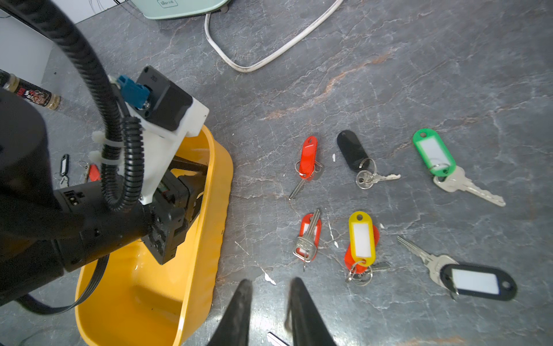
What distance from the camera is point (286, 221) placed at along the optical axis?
0.230 meters

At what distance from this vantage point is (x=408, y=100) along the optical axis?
0.693ft

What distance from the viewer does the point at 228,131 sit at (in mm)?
285

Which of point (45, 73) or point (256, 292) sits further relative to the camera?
point (45, 73)

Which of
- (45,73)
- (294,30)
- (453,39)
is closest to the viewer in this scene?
(453,39)

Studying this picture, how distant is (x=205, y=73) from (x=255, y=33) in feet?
0.332

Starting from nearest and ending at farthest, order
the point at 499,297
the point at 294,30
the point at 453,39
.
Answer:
the point at 499,297, the point at 453,39, the point at 294,30

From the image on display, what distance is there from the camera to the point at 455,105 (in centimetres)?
19.6

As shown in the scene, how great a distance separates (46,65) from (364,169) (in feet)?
2.824

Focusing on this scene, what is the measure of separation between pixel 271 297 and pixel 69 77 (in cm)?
67.4

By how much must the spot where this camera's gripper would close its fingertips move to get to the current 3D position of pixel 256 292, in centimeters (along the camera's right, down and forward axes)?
(-1.8, 7.9, 12.9)

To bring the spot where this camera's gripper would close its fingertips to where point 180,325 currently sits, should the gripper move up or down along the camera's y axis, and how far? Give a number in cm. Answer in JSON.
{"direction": "down", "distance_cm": 7.7}

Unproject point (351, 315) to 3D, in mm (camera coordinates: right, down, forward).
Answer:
(79, 131, 189)

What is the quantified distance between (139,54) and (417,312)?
1.905 feet

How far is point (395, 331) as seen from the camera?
175 mm

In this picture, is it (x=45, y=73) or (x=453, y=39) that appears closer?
(x=453, y=39)

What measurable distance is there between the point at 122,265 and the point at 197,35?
370mm

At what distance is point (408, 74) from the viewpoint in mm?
217

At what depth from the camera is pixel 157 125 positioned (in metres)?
0.139

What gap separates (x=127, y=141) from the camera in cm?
10.6

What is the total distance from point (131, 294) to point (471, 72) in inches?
19.01

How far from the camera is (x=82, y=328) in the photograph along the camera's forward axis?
0.218m

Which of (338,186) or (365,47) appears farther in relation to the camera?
(365,47)

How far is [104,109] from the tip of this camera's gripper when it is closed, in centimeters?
11.9

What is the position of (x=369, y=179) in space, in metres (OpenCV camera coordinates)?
(0.102, 0.007, 0.201)

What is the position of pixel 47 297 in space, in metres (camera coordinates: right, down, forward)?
(-0.400, 0.210, 0.345)

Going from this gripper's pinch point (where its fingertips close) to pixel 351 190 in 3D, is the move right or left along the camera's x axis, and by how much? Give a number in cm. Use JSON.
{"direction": "right", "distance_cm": 8.8}
